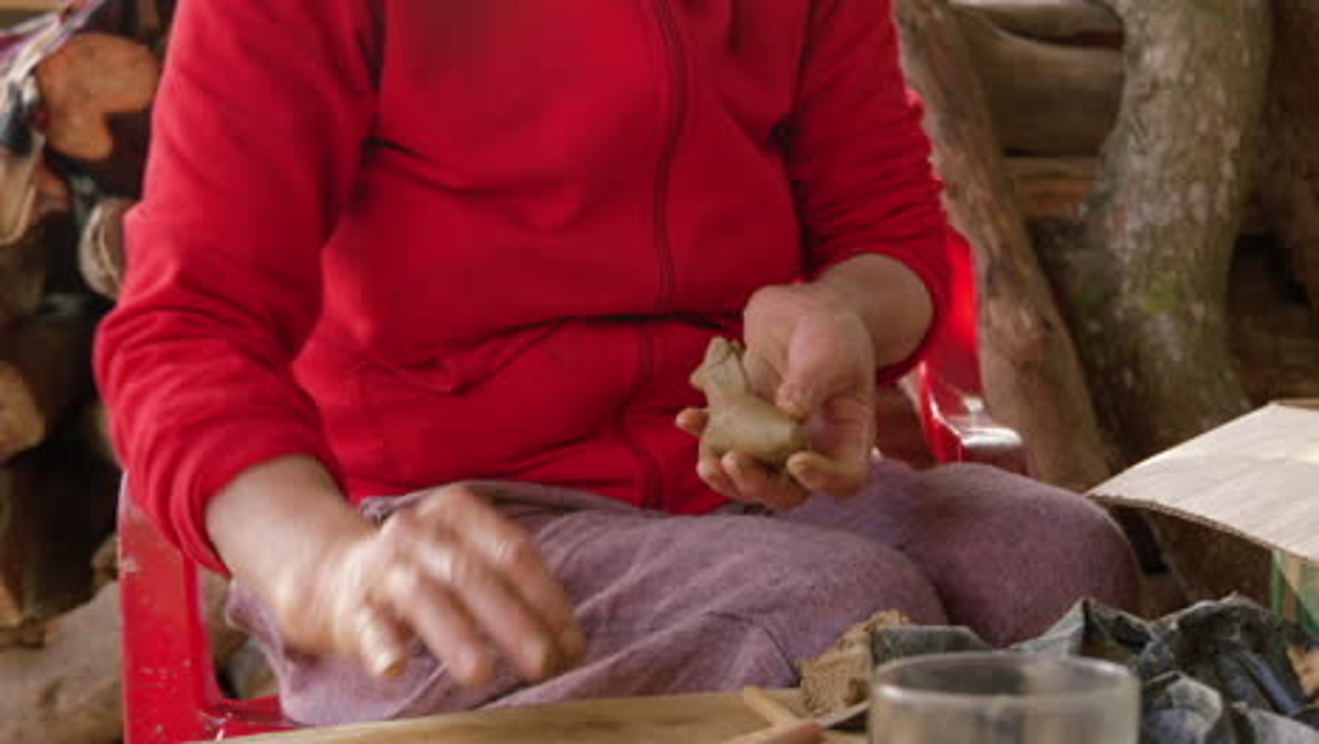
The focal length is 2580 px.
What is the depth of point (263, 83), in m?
1.585
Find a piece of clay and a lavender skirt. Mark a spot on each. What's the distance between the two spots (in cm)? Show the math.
Piece of clay: at (742, 412), depth ≈ 152.0 cm
Lavender skirt: at (753, 590), depth ≈ 149.4 cm
Offset across the image ≈ 10.2 cm
Depth offset = 152.0 - 149.4 = 2.6 cm
Total distance = √(offset across the image² + depth offset²) = √(10.2² + 2.6²) = 10.5 cm
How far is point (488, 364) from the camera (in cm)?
167.8
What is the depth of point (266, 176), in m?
1.569
